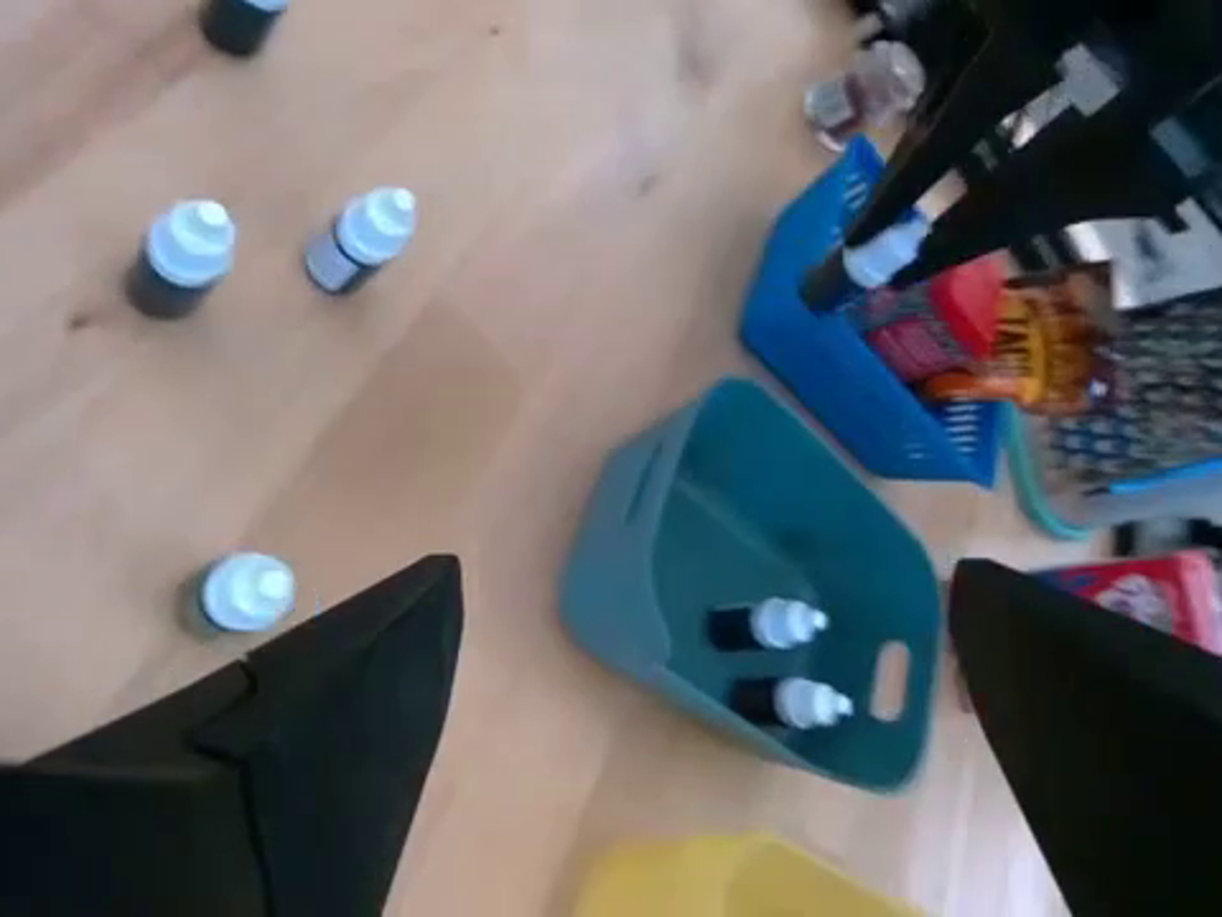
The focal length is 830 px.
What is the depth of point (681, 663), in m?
0.32
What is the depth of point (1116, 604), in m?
0.39
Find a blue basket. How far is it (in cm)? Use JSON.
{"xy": [915, 441], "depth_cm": 39.4}
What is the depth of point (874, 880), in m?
0.37
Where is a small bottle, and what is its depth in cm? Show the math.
Pixel: (362, 243)
Edges: (341, 215), (387, 261)
Span in pixels = sqrt((387 - 341)^2 + (261 - 215)^2) = 65 px
Physical span: about 1.8 cm
Distance from the camera = focal length * physical span / span in pixels = 830 * 1.8 / 65 = 23.0 cm
